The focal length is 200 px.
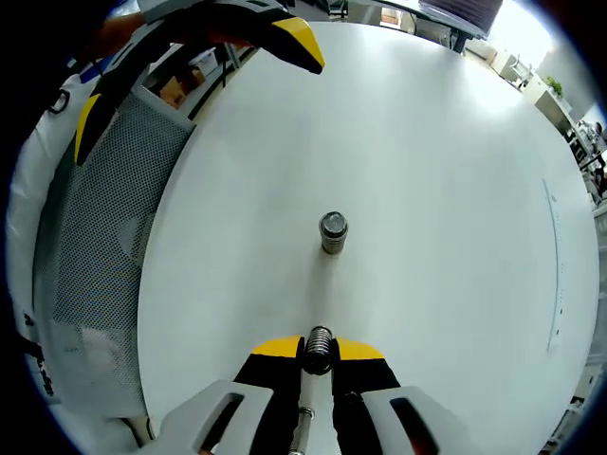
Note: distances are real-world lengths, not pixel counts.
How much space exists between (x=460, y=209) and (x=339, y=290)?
141mm

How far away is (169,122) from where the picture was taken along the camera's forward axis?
0.583ft

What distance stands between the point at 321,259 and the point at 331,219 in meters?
0.060

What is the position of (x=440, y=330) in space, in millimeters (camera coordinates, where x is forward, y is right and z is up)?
(135, 109, -74)

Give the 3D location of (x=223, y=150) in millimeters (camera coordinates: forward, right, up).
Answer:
(187, -97, 101)

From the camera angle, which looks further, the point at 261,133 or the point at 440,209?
the point at 261,133

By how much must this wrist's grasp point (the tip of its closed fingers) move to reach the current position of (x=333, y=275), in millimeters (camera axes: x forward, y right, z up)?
(27, 12, 37)

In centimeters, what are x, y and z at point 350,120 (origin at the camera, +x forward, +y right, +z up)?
(18.4, 4.1, 13.1)

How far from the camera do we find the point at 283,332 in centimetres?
14.5

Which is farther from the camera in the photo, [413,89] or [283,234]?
[413,89]

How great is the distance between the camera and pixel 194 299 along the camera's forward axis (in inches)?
6.11

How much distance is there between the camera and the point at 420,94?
0.633 ft

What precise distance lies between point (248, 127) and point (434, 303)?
256 mm

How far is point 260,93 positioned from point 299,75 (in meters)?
0.064

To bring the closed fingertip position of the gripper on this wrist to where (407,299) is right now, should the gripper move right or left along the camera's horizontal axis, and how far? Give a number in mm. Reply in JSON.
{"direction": "right", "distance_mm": 72}

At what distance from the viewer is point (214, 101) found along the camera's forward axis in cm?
21.2

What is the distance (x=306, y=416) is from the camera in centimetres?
12.2

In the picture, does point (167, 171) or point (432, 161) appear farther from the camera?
point (167, 171)

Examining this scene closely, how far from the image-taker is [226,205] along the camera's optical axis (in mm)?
172

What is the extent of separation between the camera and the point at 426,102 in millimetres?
189

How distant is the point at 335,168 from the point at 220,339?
183 mm

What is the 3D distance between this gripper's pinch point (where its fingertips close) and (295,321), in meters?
0.027

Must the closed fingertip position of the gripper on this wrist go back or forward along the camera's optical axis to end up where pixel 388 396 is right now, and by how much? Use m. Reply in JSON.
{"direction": "back", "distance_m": 0.076}

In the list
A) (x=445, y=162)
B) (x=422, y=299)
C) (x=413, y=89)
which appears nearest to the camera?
(x=422, y=299)

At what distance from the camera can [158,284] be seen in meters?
0.161

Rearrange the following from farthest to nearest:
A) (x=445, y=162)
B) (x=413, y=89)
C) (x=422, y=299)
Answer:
(x=413, y=89), (x=445, y=162), (x=422, y=299)

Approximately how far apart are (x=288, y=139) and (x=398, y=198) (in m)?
0.120
